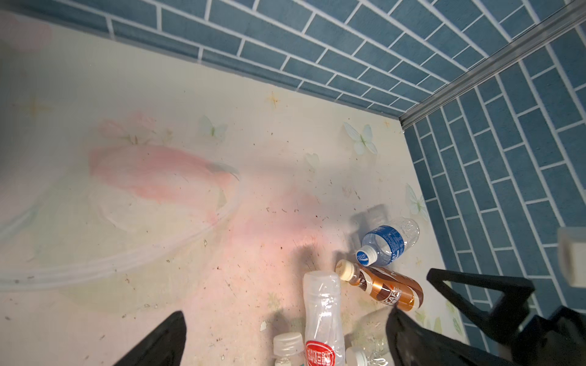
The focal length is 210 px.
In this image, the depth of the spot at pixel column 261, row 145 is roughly 36.9 centimetres.
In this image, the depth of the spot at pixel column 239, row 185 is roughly 32.8 centimetres.
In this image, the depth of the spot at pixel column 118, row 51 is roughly 29.1 centimetres.
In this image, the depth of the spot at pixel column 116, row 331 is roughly 21.8 centimetres.
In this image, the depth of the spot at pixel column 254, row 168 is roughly 35.0 centimetres.
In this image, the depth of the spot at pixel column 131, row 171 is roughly 26.2 centimetres.
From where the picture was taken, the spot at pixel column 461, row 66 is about 51.8 centimetres away.
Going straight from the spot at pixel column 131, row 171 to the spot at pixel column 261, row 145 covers 19.5 centimetres.
